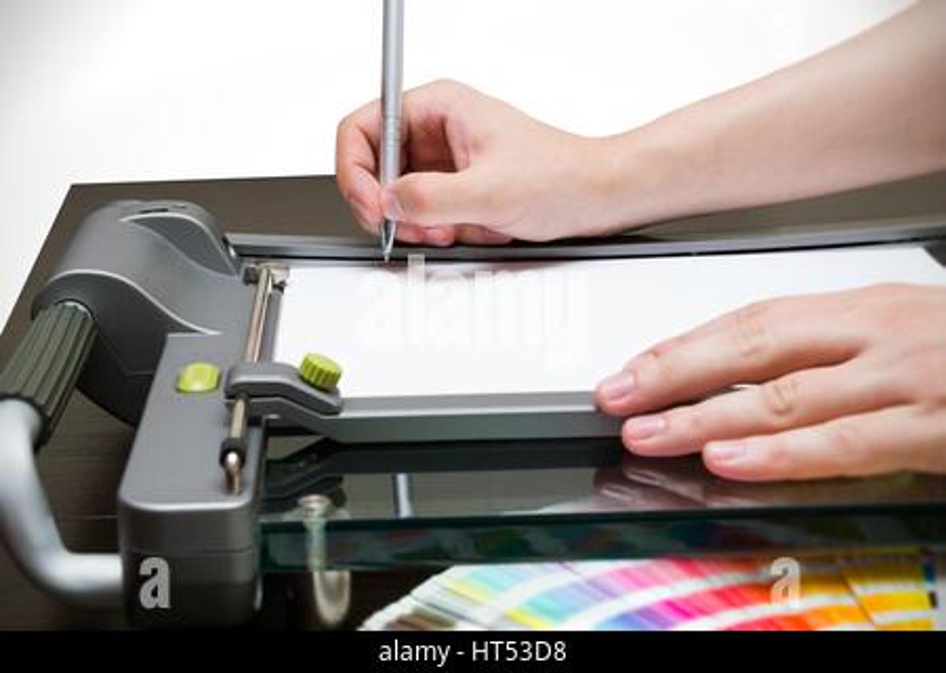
Please tell me the depth of the metal rod at column 240, row 400 as seen from the camera.
=> 105.7 cm.
